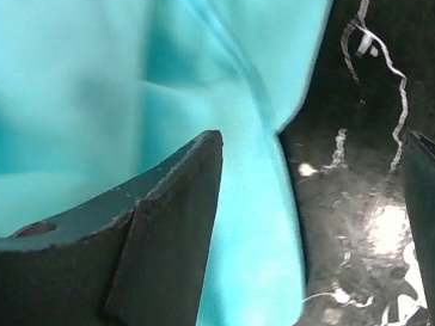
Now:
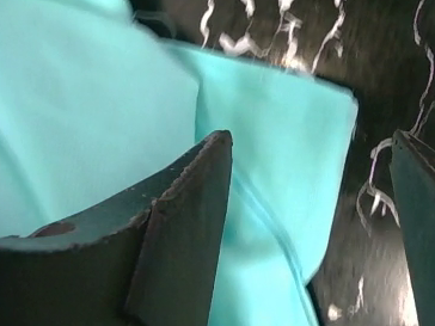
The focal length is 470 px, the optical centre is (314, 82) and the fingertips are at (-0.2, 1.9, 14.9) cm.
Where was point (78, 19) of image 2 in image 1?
out of view
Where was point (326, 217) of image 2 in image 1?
[306, 62]
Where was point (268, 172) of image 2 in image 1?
[240, 2]
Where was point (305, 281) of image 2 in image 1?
[276, 129]
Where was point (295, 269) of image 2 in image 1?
[265, 114]
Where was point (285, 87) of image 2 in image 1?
out of view
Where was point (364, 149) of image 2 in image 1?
out of view
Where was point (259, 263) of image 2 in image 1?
[224, 105]
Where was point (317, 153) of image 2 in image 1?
out of view
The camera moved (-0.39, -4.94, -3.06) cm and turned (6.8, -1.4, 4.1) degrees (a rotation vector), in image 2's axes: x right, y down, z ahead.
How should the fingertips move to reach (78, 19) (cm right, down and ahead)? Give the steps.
Match in image 1: out of view, so can't triangulate
Estimated depth ≈ 19.6 cm
Right of the camera = (x - centre x) × depth / focal length = (78 - 314) × 19.6 / 470 = -9.8 cm
Down from the camera = (y - centre y) × depth / focal length = (19 - 82) × 19.6 / 470 = -2.6 cm
From the fingertips = (right, down, depth) - fingertips = (-9.8, -2.6, 19.6) - (-0.2, 1.9, 14.9) = (-9.6, -4.5, 4.7) cm
Would closing now pinch that exact spot? no
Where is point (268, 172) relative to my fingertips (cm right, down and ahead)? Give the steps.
Match in image 1: (240, 2)
Lens distortion: small
Without the rotation = (240, 2) rotated by (-6.8, 1.4, -4.1) degrees = (249, 64)
Parallax in y = 64 - 172 = -108 px
Pixels from centre = 64 - 82 = -18 px
Depth = (focal length × move down - pixels from centre × move ahead) / parallax = (470 × (-4.94) - (-18) × (-3.06)) / (-108) = (-2321.8 - 55.08) / (-108) = -2376.88 / (-108) = 22.0 cm
Right of the camera = (x - centre x) × depth / focal length = (268 - 314) × 22.0 / 470 = -2.2 cm
Down from the camera = (y - centre y) × depth / focal length = (172 - 82) × 22.0 / 470 = 4.2 cm
From the fingertips = (right, down, depth) - fingertips = (-2.2, 4.2, 22.0) - (-0.2, 1.9, 14.9) = (-2.0, 2.3, 7.1) cm
Would closing now pinch that exact spot? no
